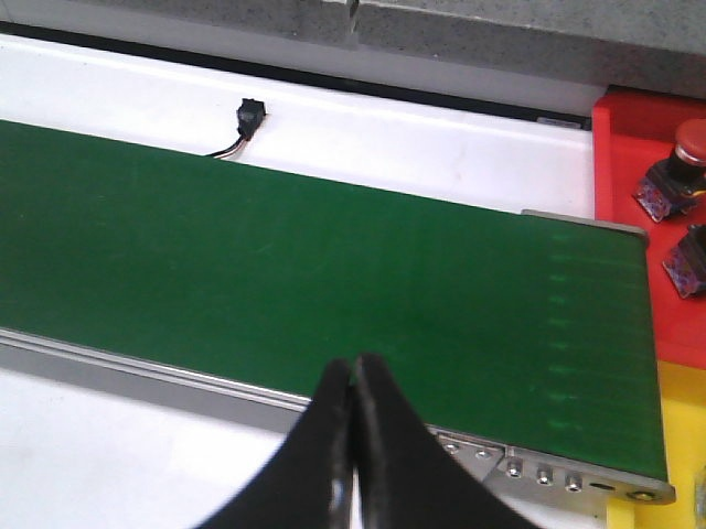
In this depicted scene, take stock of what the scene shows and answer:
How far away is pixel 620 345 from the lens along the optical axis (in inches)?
11.72

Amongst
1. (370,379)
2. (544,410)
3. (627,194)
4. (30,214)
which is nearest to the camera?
(370,379)

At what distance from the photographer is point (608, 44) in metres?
0.417

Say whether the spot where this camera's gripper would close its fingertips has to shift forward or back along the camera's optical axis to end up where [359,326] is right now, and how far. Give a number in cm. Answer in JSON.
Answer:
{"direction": "forward", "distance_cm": 18.6}

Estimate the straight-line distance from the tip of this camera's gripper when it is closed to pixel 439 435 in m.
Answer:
0.169

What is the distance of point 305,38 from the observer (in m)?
0.483

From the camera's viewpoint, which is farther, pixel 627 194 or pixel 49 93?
pixel 49 93

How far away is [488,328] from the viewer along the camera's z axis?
0.993 feet

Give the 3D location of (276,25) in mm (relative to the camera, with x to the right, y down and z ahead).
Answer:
(-71, -200, 478)

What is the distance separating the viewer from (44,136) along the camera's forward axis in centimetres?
37.9

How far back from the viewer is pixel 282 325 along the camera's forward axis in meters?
0.303

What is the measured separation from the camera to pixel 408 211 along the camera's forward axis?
35.0 centimetres

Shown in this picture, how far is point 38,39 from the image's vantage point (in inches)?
22.13

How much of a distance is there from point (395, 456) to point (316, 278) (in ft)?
0.810

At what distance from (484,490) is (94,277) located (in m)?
0.304

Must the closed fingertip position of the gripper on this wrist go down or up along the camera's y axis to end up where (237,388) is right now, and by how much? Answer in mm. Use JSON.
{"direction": "down", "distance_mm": 40}

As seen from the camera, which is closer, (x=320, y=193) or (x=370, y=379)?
(x=370, y=379)

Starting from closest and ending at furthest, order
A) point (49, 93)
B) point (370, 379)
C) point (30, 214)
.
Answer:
point (370, 379)
point (30, 214)
point (49, 93)

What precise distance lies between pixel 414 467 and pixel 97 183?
0.347 m

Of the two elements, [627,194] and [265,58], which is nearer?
[627,194]

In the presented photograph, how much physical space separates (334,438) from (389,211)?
0.275m

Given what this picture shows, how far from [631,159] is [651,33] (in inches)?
4.03

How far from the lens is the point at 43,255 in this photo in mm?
328

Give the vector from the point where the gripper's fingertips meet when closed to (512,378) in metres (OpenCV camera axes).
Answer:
(0.081, 0.035, 0.169)

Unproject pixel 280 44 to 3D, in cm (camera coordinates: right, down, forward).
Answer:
(-7.1, -19.5, 50.7)

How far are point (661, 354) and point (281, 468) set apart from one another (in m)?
0.328

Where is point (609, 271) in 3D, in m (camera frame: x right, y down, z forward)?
(0.151, 0.011, 0.325)
